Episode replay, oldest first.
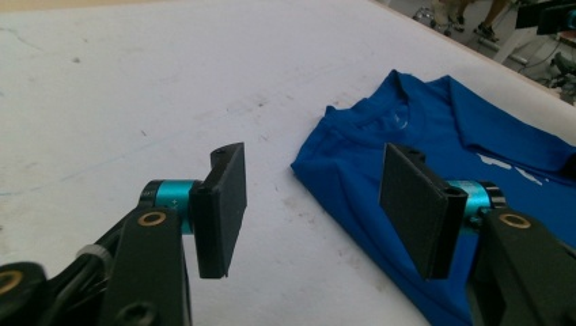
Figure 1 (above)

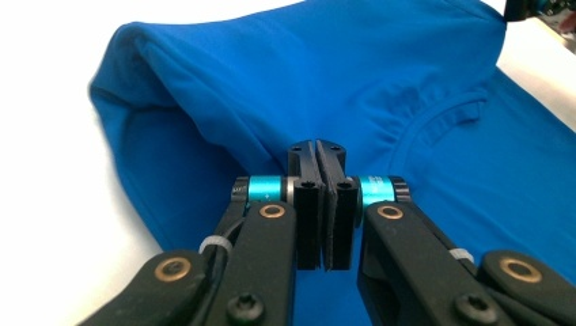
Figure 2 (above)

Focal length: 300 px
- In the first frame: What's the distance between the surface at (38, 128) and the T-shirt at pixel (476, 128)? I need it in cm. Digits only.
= 37
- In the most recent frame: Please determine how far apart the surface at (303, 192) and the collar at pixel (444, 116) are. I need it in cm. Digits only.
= 19
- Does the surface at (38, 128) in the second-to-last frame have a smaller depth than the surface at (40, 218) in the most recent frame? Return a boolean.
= False
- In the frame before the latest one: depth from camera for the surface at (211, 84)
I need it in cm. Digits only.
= 25
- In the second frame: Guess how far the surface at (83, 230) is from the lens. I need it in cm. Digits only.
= 12
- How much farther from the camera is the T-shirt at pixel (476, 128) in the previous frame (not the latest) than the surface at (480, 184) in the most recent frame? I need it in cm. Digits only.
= 10
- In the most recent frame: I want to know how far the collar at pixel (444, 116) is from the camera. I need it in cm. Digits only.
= 23
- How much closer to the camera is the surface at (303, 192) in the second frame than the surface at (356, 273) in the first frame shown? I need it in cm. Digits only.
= 8
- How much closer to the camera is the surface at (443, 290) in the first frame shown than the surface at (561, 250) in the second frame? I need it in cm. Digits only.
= 5
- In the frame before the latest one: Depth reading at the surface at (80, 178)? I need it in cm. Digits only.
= 16
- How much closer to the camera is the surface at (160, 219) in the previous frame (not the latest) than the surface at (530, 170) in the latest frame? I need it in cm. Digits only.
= 17
